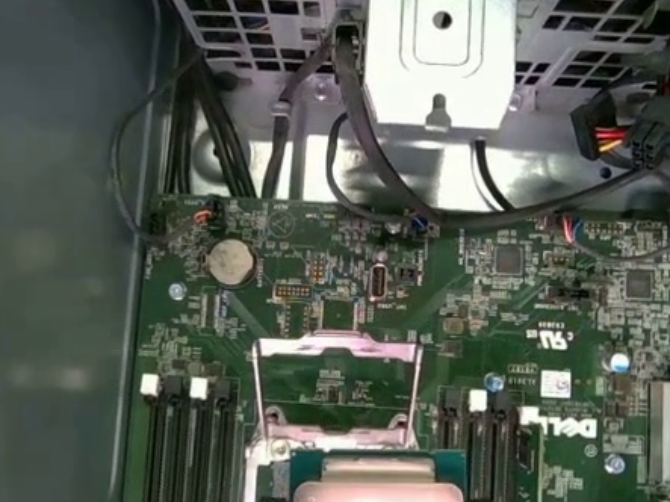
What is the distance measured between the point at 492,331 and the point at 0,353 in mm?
189

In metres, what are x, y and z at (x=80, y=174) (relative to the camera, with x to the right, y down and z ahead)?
(-0.087, -0.026, 0.205)

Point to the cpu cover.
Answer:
(338, 343)

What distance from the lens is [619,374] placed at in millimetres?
254

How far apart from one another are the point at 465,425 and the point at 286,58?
0.587ft

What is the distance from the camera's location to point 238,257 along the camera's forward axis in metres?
0.26

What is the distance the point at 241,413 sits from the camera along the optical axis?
0.849ft

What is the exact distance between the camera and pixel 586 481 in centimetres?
25.2

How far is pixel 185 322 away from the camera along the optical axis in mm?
266

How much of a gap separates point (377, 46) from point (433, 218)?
79 millimetres

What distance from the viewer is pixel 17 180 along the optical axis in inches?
6.32

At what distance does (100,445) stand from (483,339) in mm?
165

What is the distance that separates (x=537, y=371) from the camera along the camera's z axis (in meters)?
0.26

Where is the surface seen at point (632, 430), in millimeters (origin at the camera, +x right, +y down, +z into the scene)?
(129, 78, 254)

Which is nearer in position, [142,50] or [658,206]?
[142,50]

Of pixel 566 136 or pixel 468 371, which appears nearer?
pixel 468 371

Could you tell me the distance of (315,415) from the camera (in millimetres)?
259

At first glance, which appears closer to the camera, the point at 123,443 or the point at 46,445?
the point at 46,445
